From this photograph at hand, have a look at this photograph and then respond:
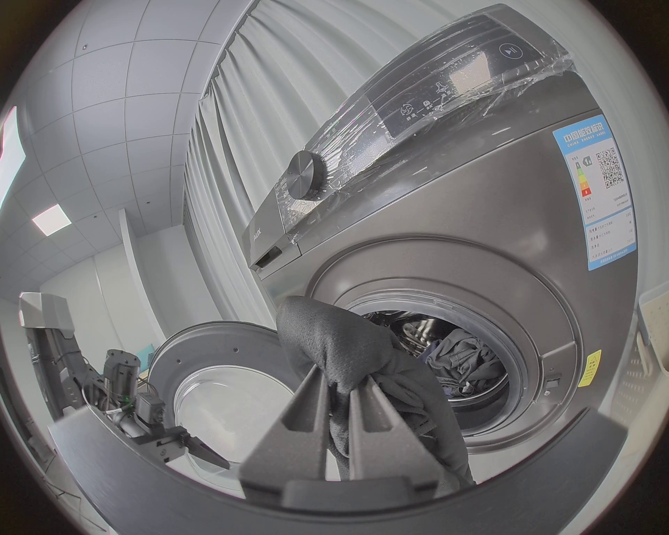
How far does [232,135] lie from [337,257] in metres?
1.49

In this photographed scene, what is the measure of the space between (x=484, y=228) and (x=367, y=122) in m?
0.14

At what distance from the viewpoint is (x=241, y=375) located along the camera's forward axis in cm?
30.1

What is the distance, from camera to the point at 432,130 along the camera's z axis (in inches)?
4.33

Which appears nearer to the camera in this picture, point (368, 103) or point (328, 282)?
point (368, 103)

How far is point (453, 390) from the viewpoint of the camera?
1.008ft

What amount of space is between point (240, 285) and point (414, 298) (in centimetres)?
157.1

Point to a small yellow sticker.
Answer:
(592, 369)

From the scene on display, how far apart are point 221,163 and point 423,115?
5.357ft

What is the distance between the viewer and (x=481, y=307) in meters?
0.15

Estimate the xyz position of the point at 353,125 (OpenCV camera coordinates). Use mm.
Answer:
(19, -141, 152)

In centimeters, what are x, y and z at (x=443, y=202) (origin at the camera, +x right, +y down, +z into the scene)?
(9.1, -5.4, 13.3)

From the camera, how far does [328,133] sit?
175 mm

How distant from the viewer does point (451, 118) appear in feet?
0.32

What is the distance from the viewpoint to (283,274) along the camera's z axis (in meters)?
0.34

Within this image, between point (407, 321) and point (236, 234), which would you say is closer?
point (407, 321)

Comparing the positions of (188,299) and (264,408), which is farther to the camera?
(188,299)

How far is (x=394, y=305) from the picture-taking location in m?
0.21
